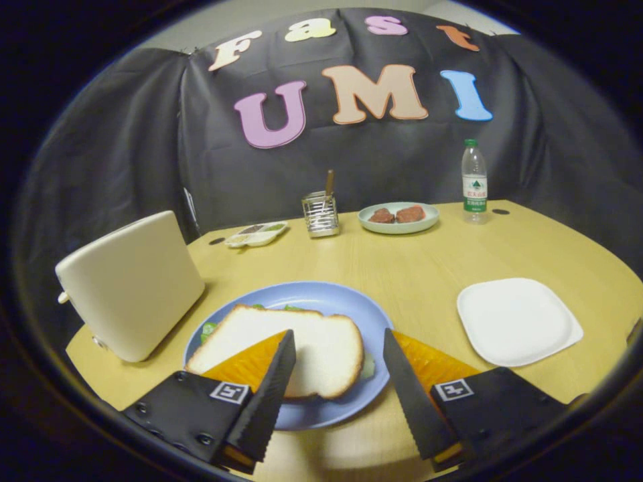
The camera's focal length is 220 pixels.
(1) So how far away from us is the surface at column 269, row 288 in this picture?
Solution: 29.7 cm
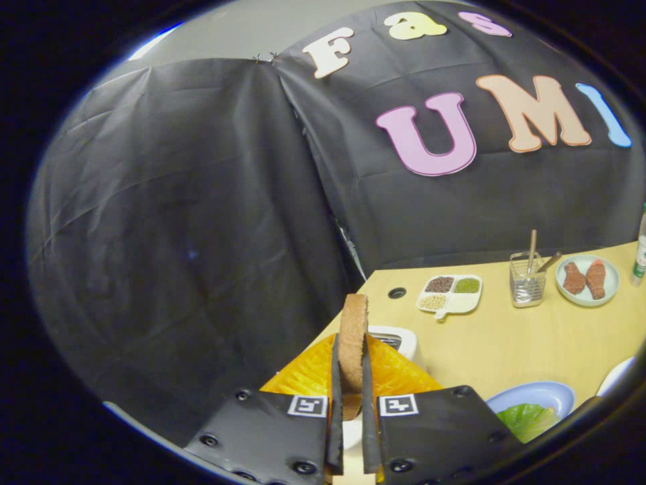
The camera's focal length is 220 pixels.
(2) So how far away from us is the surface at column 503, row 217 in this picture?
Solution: 57.5 cm
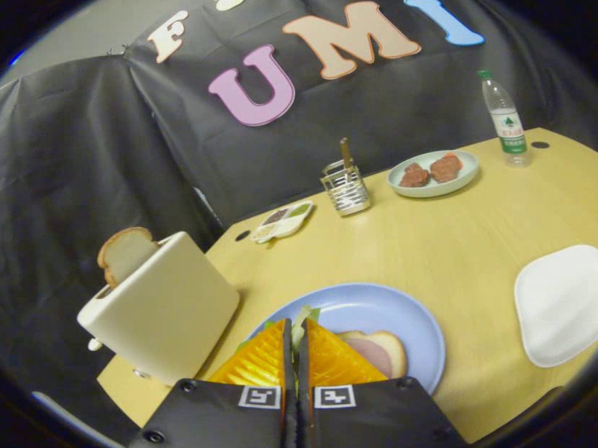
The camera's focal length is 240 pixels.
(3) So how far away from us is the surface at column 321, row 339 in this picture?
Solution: 11.6 cm
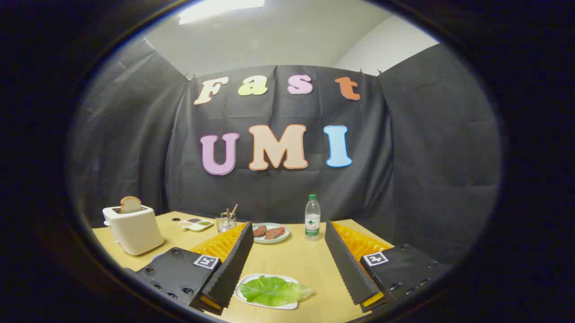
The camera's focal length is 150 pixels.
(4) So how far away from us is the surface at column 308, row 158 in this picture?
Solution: 95.8 cm
